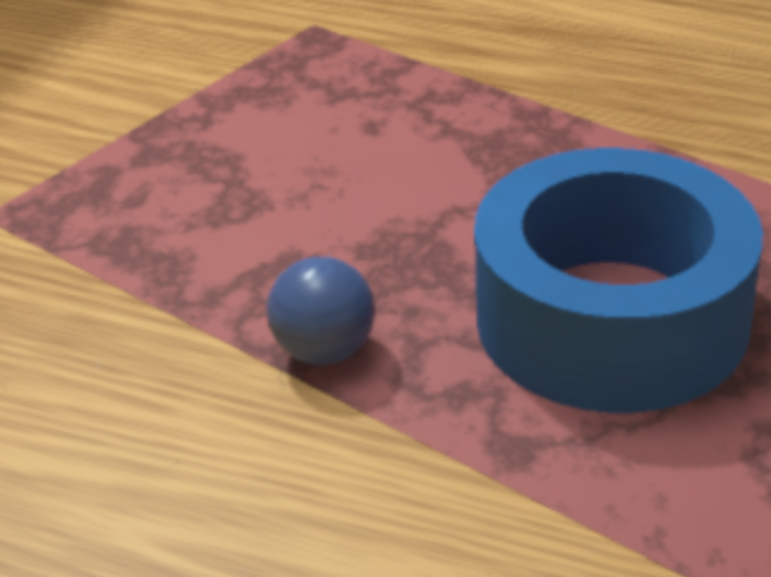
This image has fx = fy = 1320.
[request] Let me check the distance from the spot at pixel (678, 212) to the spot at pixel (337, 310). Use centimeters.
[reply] 14.9
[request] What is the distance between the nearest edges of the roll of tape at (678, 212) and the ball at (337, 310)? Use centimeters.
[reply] 4.1
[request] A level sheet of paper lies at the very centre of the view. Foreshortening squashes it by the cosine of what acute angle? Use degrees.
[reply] 52
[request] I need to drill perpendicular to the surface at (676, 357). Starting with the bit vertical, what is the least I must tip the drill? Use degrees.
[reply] 90
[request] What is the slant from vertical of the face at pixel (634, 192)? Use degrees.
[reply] 0
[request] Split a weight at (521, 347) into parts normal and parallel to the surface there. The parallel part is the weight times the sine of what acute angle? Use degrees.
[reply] 90
